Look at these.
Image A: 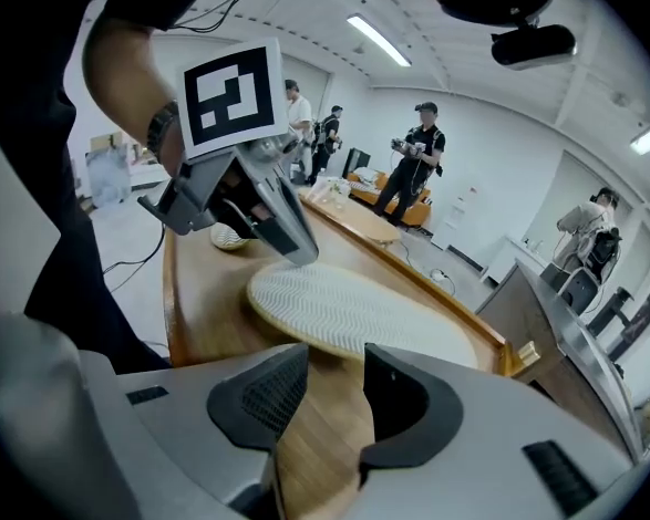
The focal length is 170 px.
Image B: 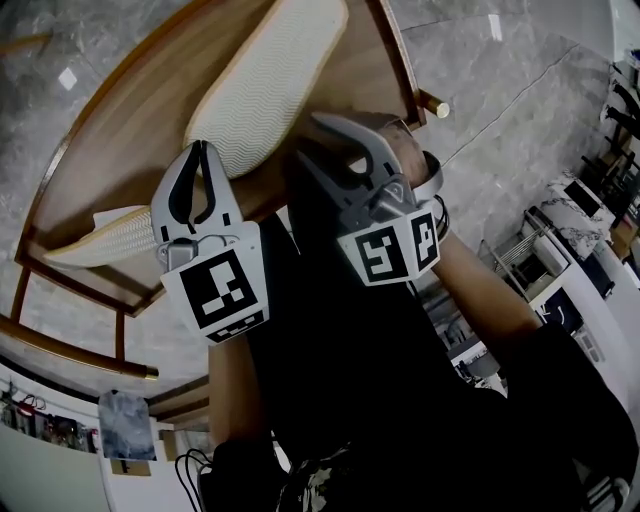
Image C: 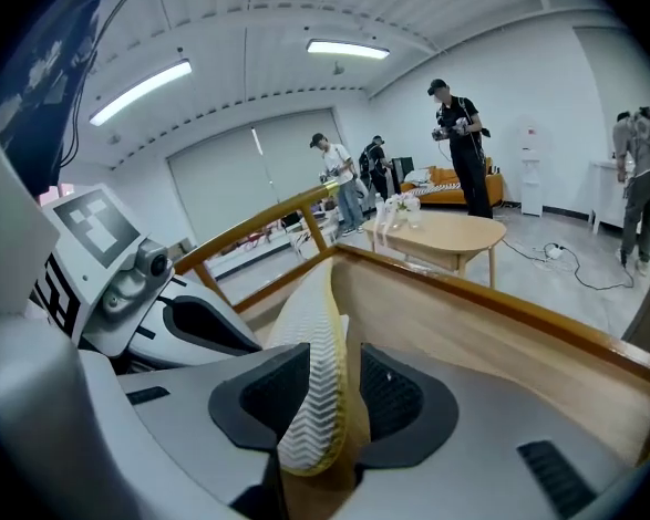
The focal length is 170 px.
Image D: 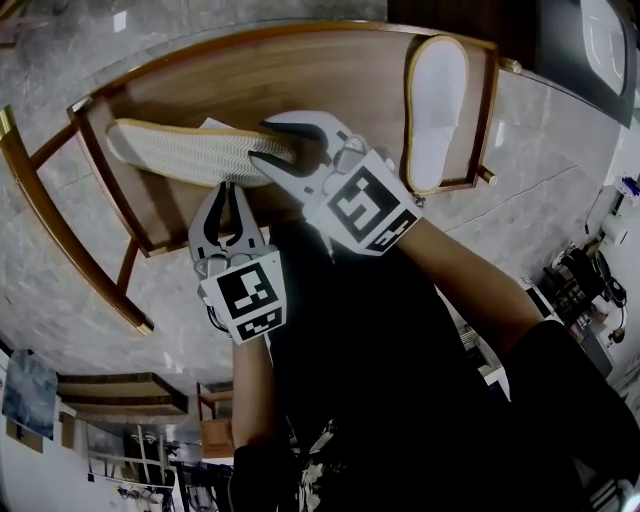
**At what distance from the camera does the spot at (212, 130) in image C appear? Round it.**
I'd say 2.4 m.

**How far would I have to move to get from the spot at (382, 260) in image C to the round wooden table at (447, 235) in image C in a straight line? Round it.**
Around 0.7 m, point to point.

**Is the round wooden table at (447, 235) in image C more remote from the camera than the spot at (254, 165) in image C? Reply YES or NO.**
NO

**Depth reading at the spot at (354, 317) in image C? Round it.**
It's roughly 0.2 m from the lens.

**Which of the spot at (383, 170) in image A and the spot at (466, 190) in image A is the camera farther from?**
I'd go with the spot at (383, 170) in image A.

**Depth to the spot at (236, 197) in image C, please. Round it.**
3.0 m or so.

